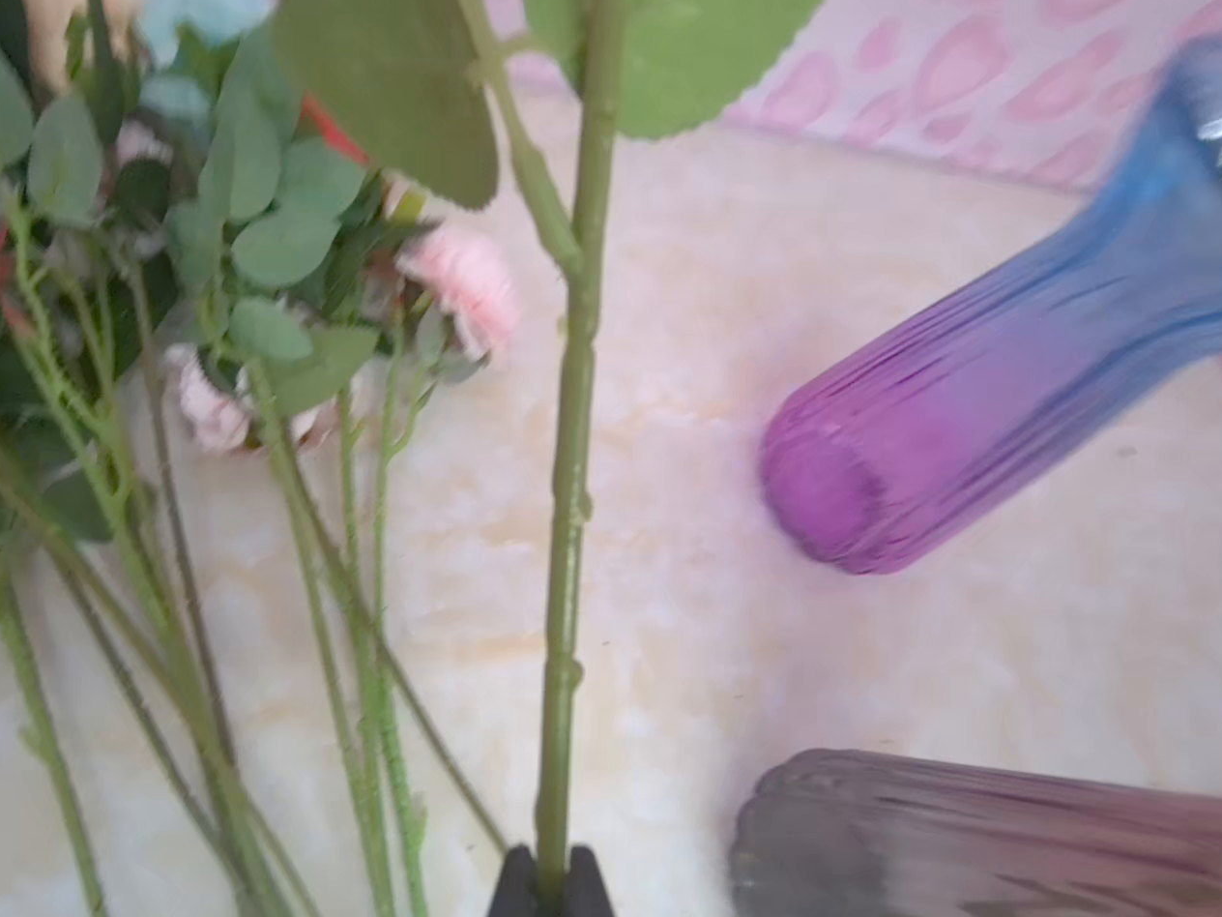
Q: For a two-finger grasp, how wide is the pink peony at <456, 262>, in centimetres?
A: About 3.9cm across.
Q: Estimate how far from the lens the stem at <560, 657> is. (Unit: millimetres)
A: The stem at <560, 657> sits about 84mm away.
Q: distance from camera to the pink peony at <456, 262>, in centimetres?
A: Depth: 29.7cm.
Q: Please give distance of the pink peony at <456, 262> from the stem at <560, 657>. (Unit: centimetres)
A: They're about 25.0cm apart.
